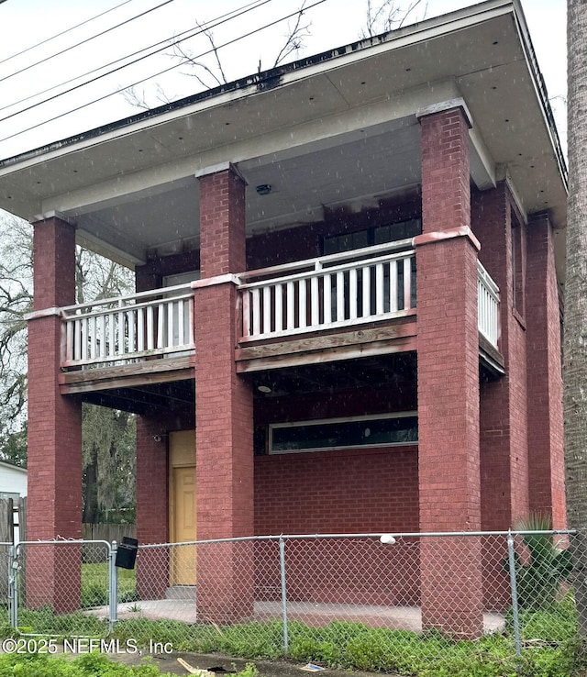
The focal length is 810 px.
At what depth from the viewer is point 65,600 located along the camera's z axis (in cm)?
1172

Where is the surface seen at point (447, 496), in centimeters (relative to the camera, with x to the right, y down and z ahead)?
(171, 176, 898)

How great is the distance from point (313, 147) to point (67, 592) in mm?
7265

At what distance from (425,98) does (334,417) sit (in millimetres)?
5133

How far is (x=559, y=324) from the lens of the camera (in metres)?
15.5

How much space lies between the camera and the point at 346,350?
9.97m

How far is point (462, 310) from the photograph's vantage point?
9203mm

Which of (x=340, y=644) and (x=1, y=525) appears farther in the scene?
(x=1, y=525)

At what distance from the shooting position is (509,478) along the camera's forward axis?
1080 cm

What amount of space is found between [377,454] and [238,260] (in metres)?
3.59

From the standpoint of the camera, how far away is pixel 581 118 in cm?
726

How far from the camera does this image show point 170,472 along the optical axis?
14.2 meters

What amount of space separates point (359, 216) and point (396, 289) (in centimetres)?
331

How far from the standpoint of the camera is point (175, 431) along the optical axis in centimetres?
1420

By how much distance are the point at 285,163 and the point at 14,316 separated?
2442 cm

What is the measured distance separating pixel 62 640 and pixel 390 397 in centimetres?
561

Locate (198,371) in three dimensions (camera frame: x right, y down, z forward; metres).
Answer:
(-1.29, 0.45, 10.95)

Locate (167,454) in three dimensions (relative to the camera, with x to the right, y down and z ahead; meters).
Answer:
(-2.23, 2.05, 14.24)

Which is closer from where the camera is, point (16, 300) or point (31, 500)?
point (31, 500)

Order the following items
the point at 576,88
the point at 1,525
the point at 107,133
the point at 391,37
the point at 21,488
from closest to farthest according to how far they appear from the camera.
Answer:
1. the point at 576,88
2. the point at 391,37
3. the point at 107,133
4. the point at 1,525
5. the point at 21,488

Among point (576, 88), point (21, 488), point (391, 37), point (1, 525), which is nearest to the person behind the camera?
point (576, 88)

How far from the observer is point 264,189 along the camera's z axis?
12.1 metres

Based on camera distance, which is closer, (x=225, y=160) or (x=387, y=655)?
(x=387, y=655)
